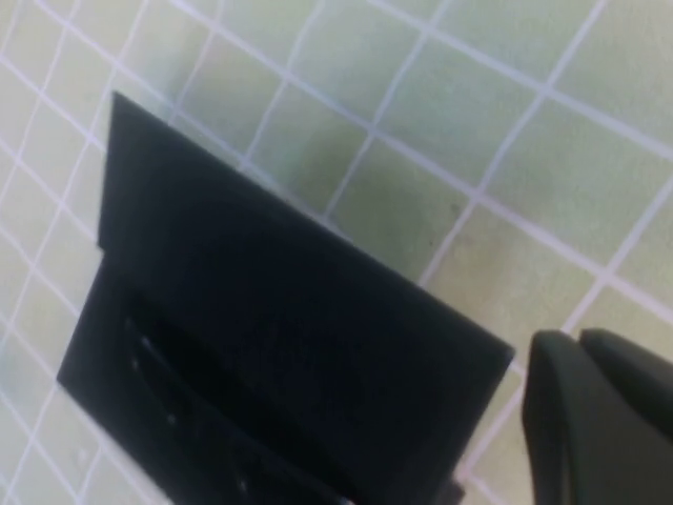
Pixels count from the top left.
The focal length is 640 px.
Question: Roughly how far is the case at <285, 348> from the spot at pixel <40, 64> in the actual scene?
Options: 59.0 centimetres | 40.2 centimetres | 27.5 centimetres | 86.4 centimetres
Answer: 27.5 centimetres

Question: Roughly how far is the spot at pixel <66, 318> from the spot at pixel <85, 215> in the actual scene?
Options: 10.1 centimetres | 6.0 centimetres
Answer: 6.0 centimetres

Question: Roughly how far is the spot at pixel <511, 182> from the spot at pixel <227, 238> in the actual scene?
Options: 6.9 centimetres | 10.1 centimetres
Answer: 10.1 centimetres

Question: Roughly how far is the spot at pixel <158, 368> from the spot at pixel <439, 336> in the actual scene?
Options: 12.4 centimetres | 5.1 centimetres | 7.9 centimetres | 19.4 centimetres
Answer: 12.4 centimetres

